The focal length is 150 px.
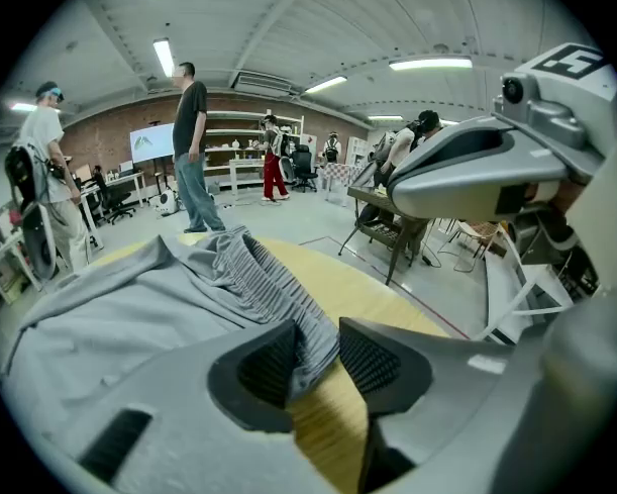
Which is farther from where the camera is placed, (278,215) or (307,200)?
(307,200)

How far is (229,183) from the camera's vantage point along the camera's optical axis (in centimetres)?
353.0

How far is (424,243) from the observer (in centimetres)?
190.3

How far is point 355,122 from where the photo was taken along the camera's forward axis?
15.695ft

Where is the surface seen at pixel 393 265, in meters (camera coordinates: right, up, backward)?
(0.656, -0.142, -1.086)

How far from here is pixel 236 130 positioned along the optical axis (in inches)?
113.95

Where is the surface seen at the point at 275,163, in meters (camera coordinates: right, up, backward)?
(-0.618, 1.534, -2.570)

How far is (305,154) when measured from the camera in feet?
12.379

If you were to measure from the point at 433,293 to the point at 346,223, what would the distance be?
1.502 metres

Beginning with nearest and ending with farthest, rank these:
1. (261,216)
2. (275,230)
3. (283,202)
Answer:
(275,230)
(261,216)
(283,202)

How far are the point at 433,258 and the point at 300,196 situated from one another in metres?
2.836

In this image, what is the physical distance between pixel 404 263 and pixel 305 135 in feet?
14.672

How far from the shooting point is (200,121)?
0.918 metres

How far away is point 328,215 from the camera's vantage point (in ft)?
8.197

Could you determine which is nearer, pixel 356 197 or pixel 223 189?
pixel 356 197

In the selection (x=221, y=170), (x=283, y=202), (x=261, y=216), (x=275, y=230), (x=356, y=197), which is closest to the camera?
(x=356, y=197)

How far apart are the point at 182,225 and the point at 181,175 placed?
34.98 inches

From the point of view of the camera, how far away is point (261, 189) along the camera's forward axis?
3.724 meters

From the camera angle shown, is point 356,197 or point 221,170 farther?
point 221,170

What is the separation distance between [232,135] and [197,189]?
318.9 centimetres

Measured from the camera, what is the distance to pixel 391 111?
3.650 metres

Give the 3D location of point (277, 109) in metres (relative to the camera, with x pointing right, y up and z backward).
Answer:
(-0.947, 3.987, -3.518)

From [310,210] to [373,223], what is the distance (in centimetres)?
140.1
